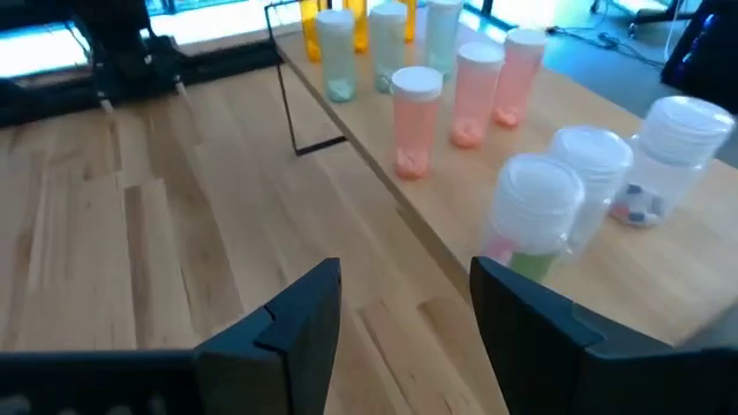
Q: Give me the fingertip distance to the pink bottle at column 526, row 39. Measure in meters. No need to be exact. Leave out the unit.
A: 0.19
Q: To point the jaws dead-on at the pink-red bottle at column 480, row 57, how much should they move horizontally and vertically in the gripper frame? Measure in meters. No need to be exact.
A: right by 0.05, up by 0.06
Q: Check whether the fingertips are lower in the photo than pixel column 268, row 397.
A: no
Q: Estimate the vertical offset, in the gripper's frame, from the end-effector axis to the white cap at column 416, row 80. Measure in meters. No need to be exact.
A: up by 0.05
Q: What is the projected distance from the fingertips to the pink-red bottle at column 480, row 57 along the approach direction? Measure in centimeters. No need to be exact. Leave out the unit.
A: 13
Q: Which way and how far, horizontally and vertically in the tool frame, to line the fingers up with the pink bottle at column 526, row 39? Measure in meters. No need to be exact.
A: right by 0.08, up by 0.07
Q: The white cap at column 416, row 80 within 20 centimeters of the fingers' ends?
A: yes
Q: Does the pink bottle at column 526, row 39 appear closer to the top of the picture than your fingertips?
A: yes
